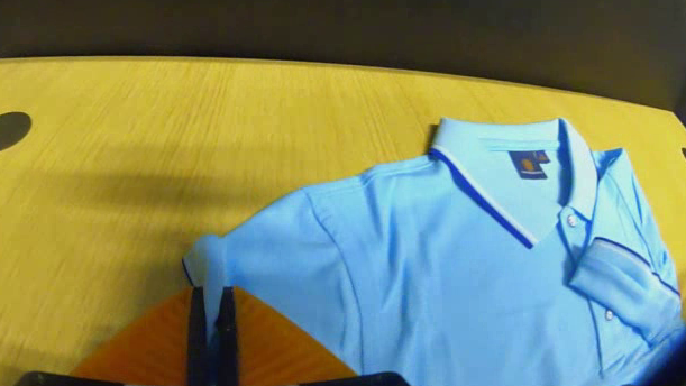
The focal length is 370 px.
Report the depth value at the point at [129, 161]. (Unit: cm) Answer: 18.6 cm.
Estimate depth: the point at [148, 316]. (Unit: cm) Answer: 10.7 cm.
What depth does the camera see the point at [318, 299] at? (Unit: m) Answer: 0.159 m.
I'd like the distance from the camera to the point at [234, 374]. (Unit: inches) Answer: 3.4 in.
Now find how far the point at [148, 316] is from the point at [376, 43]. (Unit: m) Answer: 0.263 m.
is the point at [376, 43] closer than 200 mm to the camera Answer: No.
